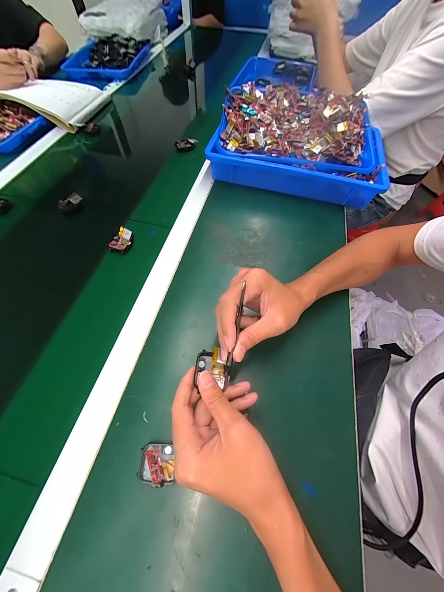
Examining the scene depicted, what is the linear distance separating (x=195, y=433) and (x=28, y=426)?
0.24m

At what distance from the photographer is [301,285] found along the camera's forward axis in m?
0.28

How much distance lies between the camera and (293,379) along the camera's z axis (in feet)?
0.96

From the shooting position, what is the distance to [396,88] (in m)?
0.50

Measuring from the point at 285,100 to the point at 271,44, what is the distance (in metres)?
0.68

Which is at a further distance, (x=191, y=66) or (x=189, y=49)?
(x=189, y=49)

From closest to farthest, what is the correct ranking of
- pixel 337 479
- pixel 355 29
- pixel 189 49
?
1. pixel 337 479
2. pixel 355 29
3. pixel 189 49

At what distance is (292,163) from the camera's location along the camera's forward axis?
43.3cm

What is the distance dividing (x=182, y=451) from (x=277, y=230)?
39.3 cm

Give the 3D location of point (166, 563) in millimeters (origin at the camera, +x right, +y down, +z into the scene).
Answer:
(-55, 263, 211)

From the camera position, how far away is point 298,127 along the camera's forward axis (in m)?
0.46

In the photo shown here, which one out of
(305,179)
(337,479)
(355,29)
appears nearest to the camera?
(337,479)

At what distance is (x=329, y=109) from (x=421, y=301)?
117.9cm

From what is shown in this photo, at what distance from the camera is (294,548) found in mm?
165

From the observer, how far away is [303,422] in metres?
0.28

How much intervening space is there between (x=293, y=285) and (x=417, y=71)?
0.62 metres

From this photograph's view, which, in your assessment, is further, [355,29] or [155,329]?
[355,29]

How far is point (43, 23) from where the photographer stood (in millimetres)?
751

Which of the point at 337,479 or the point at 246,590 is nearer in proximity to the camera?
the point at 246,590

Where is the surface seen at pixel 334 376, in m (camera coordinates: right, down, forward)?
(0.158, 0.113, 0.304)

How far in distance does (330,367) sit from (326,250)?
0.716 ft

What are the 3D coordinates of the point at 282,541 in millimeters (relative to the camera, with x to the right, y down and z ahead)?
(47, 191, 168)

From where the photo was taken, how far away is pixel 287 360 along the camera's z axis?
30.5 centimetres
